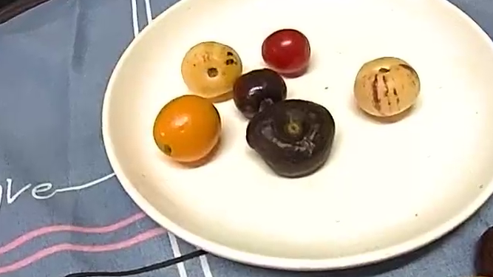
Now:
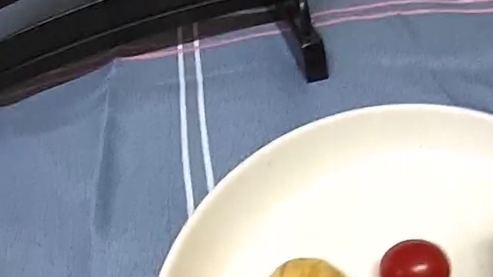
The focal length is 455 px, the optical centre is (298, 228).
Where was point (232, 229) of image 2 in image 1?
[164, 43]
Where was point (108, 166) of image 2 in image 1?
[80, 39]
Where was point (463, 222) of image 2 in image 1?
[327, 30]
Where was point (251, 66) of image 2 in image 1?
out of view
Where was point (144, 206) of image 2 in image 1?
[106, 55]
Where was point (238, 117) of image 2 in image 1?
[172, 0]
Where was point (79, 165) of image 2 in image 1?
[58, 43]
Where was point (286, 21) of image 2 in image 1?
out of view
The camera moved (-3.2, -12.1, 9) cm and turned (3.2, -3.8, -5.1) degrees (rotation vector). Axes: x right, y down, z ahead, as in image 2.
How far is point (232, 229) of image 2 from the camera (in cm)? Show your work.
In image 1: (164, 43)
Lens distortion: too large to triangulate
Depth ≈ 21.3 cm
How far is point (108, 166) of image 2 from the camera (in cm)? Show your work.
In image 1: (80, 39)
Lens distortion: too large to triangulate
Depth ≈ 26.8 cm
